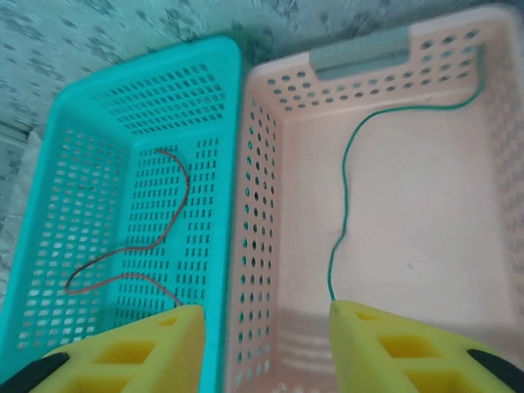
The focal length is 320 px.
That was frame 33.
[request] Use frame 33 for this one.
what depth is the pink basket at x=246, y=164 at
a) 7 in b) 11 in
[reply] b
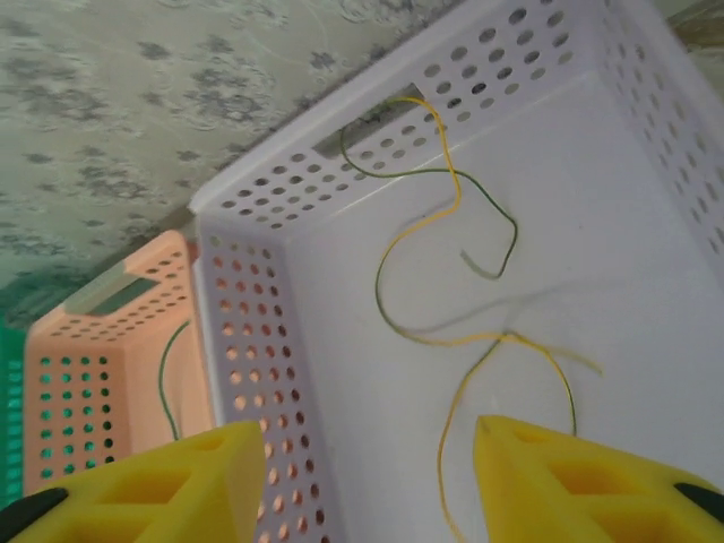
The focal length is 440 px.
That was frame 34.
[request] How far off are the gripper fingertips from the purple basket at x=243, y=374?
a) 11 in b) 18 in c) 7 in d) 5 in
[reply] c
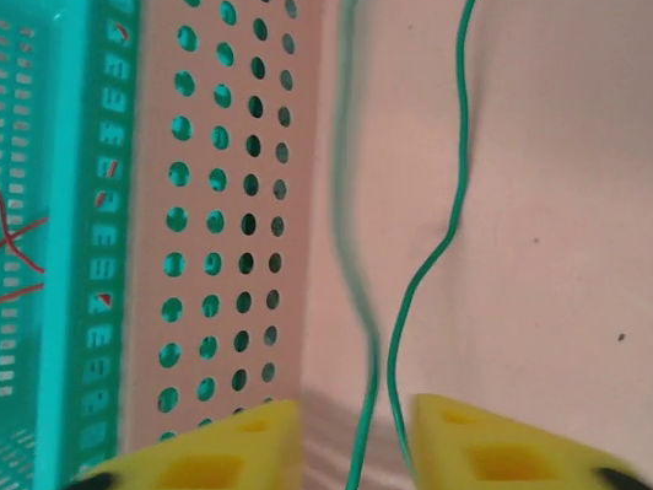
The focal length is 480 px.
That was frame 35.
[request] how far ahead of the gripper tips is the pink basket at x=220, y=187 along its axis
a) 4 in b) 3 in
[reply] a
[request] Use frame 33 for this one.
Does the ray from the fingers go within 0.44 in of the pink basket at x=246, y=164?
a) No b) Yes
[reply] a
